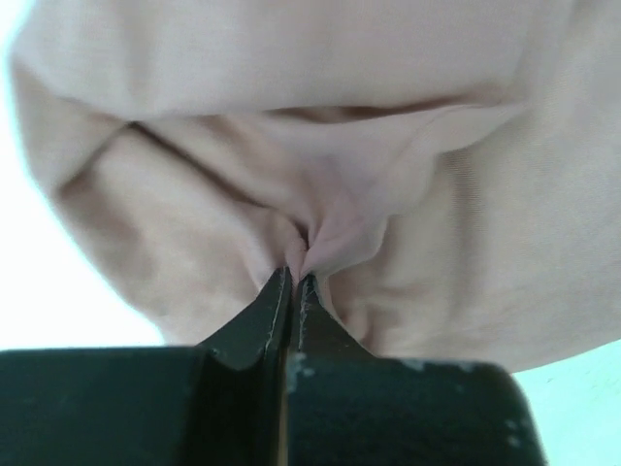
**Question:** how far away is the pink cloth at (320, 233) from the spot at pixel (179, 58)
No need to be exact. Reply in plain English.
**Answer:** Measured point to point, the spot at pixel (179, 58) and the pink cloth at (320, 233) are 7 cm apart.

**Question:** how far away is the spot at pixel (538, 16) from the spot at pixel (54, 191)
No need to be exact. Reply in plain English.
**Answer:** Measured point to point, the spot at pixel (54, 191) and the spot at pixel (538, 16) are 17 cm apart.

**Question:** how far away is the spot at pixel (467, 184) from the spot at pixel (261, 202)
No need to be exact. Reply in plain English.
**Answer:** Measured point to point, the spot at pixel (261, 202) and the spot at pixel (467, 184) are 7 cm apart.

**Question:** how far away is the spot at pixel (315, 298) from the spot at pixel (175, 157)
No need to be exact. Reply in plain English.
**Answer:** Measured point to point, the spot at pixel (175, 157) and the spot at pixel (315, 298) are 8 cm apart.

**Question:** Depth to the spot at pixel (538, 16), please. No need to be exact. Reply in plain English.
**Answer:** The spot at pixel (538, 16) has a depth from the camera of 11 cm.

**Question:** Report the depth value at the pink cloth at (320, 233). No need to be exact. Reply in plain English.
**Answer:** From the lens, the pink cloth at (320, 233) is about 14 cm away.

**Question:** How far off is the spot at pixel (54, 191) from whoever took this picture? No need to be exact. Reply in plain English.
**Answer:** Measured from the camera, the spot at pixel (54, 191) is 14 cm away.

